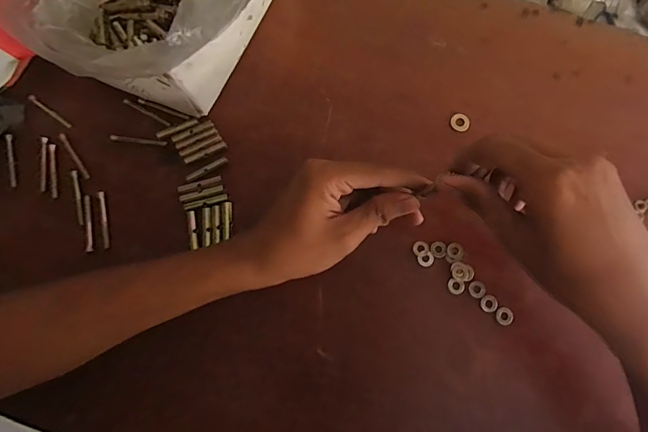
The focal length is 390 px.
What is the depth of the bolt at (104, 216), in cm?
31.9
